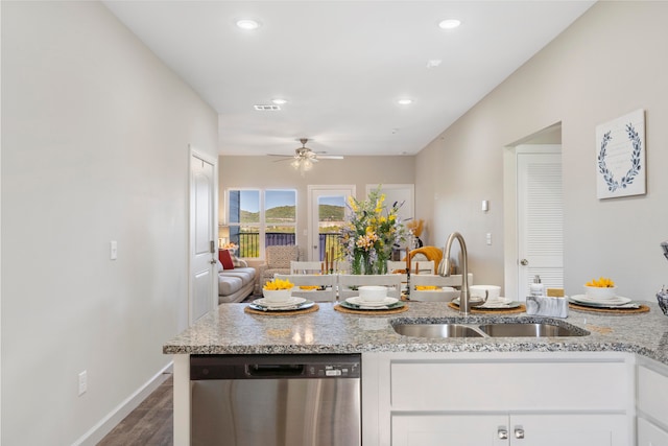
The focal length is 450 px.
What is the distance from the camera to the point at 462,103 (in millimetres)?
5234

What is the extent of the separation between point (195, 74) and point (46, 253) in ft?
8.15

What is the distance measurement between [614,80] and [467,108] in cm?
281

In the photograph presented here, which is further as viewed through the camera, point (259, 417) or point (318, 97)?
point (318, 97)

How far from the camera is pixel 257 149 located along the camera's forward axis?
833 cm

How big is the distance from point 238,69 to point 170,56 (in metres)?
0.58

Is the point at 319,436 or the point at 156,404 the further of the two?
the point at 156,404

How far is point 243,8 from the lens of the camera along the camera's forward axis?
9.51 feet

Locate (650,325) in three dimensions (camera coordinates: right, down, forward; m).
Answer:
(1.27, 0.41, 1.80)

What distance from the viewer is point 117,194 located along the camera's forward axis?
9.76 ft

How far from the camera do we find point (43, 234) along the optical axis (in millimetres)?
2189

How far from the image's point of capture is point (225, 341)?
1544mm

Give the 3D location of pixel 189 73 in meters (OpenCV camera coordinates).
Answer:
(-1.33, -1.37, 4.14)

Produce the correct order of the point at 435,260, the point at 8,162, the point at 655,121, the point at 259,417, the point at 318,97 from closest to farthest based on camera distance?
the point at 259,417 → the point at 8,162 → the point at 655,121 → the point at 318,97 → the point at 435,260

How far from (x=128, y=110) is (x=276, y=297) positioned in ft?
6.45

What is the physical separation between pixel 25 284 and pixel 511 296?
3929mm

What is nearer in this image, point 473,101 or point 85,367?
point 85,367

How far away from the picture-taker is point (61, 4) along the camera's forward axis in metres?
2.34

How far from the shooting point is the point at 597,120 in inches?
112

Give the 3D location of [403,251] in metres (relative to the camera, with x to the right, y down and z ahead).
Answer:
(1.41, 0.57, 9.12)

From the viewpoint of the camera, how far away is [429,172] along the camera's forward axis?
26.0ft

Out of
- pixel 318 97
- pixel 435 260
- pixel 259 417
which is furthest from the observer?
pixel 435 260

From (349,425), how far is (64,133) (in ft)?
6.73
